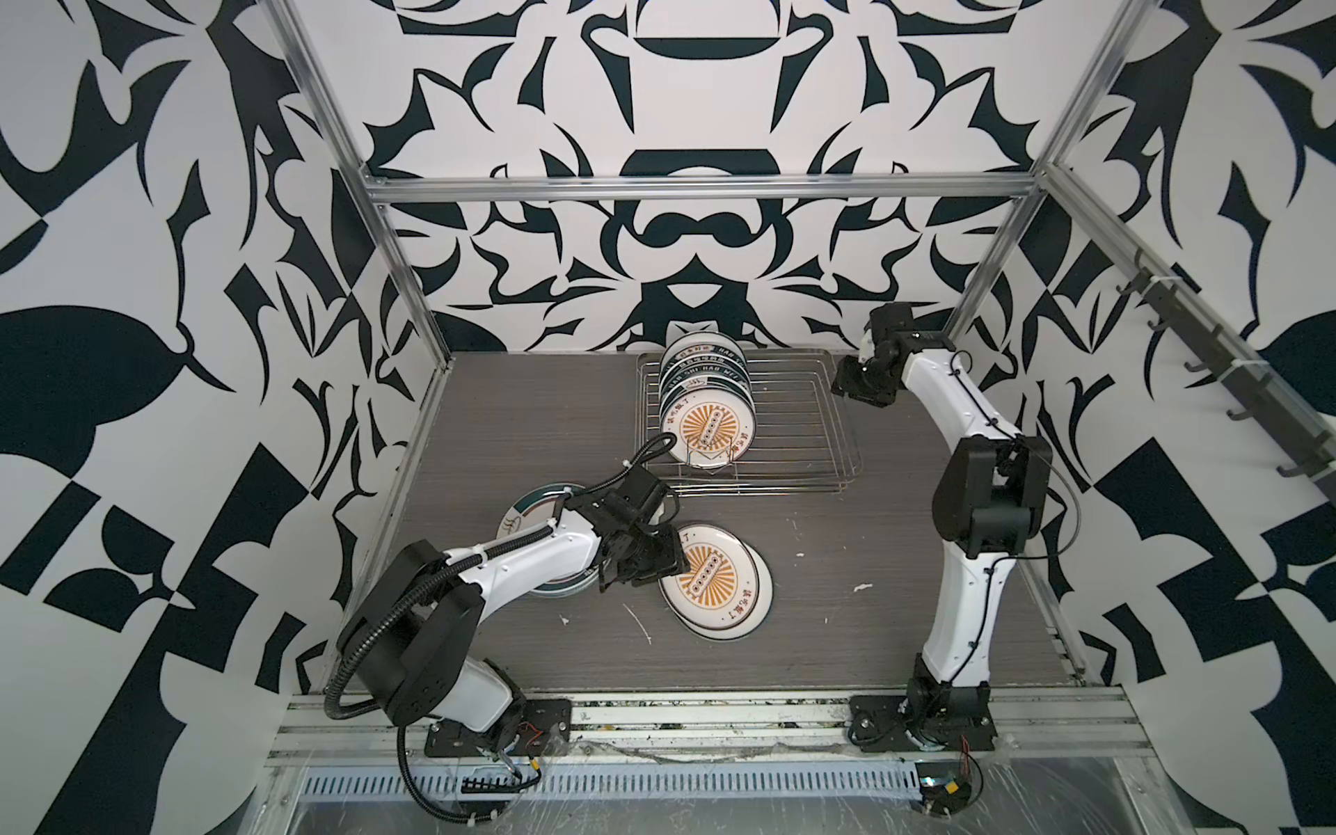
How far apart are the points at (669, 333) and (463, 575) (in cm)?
84.4
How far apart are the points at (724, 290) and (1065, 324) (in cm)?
61.6
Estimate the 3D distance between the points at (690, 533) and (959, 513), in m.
0.443
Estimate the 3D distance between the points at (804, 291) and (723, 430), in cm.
39.6
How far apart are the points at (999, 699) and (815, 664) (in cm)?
27.5
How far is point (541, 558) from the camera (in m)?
0.541
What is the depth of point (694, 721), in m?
0.768
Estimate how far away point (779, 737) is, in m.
0.750
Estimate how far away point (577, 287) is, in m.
1.133
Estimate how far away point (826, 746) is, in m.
0.742
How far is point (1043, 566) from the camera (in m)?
0.952
